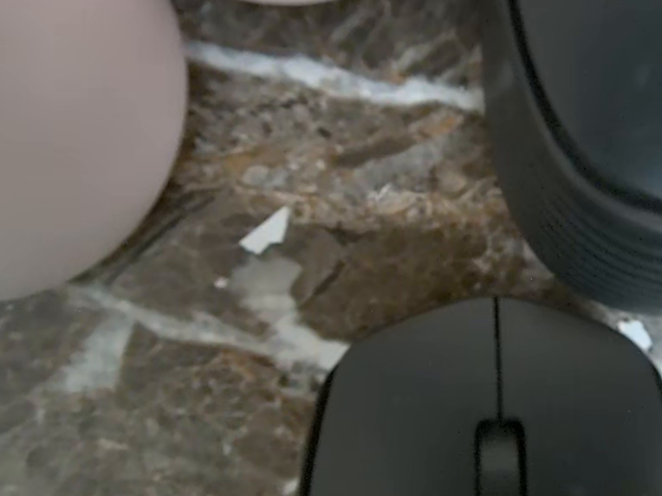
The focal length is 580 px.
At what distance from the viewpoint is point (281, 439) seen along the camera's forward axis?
0.103 meters

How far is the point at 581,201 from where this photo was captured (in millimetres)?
66

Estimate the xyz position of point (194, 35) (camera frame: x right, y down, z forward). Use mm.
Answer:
(-20, -32, 100)

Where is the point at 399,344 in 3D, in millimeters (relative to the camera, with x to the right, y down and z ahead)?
(11, 14, 89)

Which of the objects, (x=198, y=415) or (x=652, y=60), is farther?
(x=198, y=415)

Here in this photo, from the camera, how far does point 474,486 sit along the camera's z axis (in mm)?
80

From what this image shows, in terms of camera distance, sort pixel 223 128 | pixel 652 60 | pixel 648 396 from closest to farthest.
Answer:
pixel 652 60
pixel 648 396
pixel 223 128

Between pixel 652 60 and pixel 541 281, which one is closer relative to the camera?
pixel 652 60

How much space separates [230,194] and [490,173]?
42 millimetres

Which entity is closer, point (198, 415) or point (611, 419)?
point (611, 419)

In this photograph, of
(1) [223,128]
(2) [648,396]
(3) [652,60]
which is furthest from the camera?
(1) [223,128]

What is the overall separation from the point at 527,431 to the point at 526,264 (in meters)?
0.026

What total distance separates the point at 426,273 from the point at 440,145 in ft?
0.066

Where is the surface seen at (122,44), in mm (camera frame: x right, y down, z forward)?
(-26, -25, 86)

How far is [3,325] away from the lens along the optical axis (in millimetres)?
110

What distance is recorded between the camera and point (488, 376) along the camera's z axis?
0.084m

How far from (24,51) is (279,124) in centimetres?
3.3

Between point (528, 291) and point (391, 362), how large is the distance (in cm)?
2.6

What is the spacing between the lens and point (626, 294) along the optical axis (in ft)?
0.245

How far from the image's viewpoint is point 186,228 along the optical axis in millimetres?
103

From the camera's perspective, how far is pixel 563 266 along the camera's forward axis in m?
0.078

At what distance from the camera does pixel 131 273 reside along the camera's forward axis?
0.345ft

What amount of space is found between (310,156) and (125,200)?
27 mm
